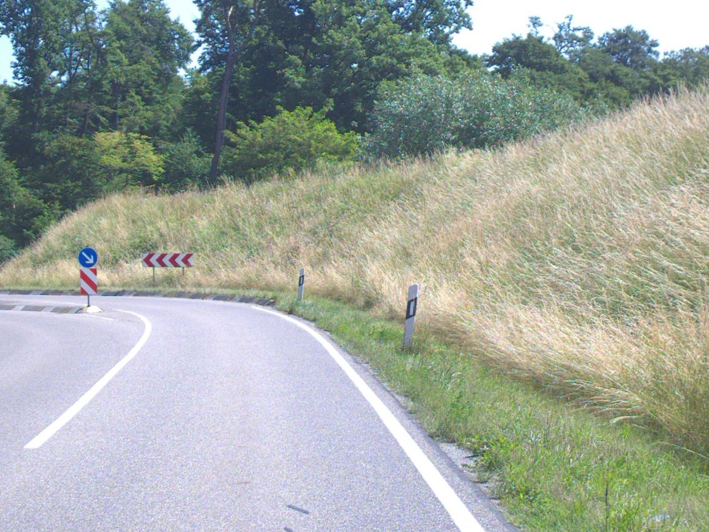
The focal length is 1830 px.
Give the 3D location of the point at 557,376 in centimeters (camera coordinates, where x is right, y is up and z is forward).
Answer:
(215, -117, 1947)

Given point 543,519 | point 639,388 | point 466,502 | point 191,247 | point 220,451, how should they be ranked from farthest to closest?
point 191,247 > point 639,388 > point 220,451 > point 466,502 > point 543,519

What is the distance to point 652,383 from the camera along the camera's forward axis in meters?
15.6

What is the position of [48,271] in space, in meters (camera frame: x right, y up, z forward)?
(-13.36, -0.23, 79.66)

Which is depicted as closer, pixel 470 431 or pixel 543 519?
pixel 543 519

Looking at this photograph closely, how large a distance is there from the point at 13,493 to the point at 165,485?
3.30 ft

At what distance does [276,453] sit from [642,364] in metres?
3.77

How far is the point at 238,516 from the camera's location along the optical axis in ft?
33.9

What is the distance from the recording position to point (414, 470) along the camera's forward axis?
12.4m

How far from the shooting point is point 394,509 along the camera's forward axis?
10639 millimetres

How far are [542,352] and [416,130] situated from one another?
5472 cm

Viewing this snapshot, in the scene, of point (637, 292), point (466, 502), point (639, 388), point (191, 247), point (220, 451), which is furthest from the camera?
point (191, 247)

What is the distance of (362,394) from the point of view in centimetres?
1875

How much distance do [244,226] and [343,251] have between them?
47.7 feet

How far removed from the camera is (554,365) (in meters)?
20.2

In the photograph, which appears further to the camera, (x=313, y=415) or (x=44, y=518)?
(x=313, y=415)

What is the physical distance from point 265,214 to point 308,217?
12.3 ft

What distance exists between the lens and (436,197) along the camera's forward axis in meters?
59.3

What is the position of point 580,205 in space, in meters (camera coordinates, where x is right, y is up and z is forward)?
(4.10, 1.08, 33.33)

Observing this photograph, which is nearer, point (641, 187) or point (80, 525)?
point (80, 525)

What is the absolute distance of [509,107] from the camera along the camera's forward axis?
7567cm

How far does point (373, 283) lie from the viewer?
47169 millimetres

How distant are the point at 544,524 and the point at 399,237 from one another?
43.9 metres
